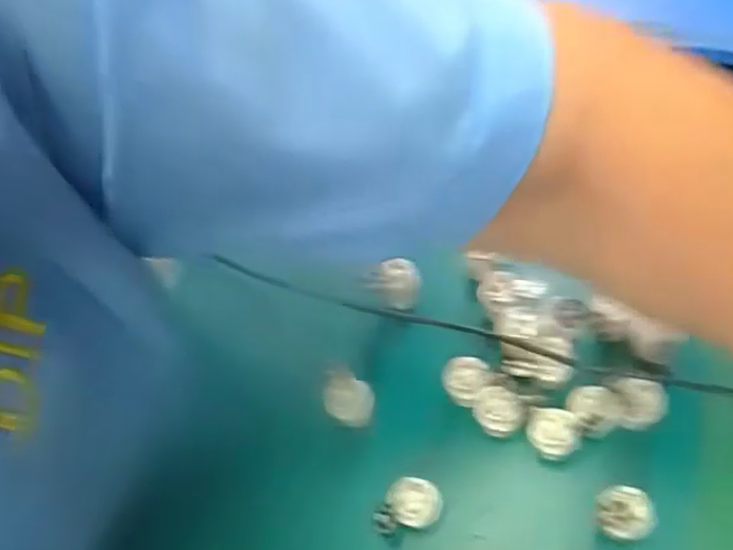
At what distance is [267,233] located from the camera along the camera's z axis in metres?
0.229

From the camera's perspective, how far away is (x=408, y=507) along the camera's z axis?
1.039 ft

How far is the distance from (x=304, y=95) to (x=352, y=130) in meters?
0.015

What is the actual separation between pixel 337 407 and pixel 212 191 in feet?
0.557

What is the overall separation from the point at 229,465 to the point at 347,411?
0.103 metres

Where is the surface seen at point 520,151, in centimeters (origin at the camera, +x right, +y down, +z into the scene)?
(4.7, -3.8, 20.9)

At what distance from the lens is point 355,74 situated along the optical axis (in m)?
0.187

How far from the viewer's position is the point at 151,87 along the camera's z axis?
0.591 ft

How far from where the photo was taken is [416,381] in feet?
1.295

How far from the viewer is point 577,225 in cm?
23.3

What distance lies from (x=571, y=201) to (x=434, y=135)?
60mm

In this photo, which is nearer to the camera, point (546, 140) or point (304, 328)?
point (546, 140)

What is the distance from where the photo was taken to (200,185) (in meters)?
0.204

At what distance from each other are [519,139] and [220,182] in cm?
8.9

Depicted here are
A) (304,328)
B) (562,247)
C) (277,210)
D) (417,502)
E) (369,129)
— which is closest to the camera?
(369,129)

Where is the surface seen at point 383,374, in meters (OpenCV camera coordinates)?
(0.010, 0.057, 0.396)

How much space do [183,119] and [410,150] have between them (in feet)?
0.199

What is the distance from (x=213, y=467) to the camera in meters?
0.409

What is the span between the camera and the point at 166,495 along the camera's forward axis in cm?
40.8

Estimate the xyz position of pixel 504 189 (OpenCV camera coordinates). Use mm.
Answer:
(44, -27, 219)

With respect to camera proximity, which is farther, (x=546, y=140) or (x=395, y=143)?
(x=546, y=140)

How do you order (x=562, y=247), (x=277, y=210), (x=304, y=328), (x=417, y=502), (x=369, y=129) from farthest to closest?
(x=304, y=328)
(x=417, y=502)
(x=562, y=247)
(x=277, y=210)
(x=369, y=129)

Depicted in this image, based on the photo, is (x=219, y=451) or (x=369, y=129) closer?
(x=369, y=129)
